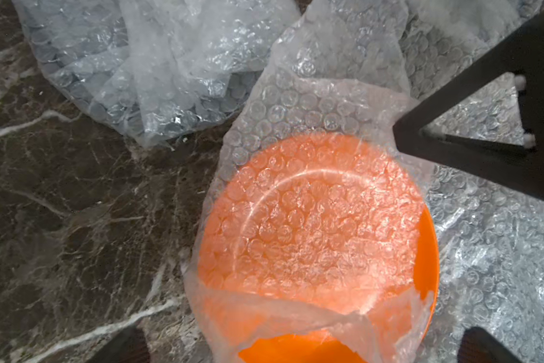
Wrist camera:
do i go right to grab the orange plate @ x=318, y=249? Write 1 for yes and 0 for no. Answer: 1
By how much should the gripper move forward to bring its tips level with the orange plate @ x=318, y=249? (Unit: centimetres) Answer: 9.0
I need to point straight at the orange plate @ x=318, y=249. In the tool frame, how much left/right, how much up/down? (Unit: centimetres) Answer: 1.1 right, 4.4 down
